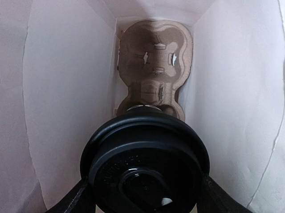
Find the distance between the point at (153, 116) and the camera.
9 cm

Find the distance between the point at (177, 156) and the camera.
7 cm

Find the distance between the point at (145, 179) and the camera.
8 cm

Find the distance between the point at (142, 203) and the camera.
8 cm

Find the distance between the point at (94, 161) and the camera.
8 cm

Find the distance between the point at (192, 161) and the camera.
7 cm

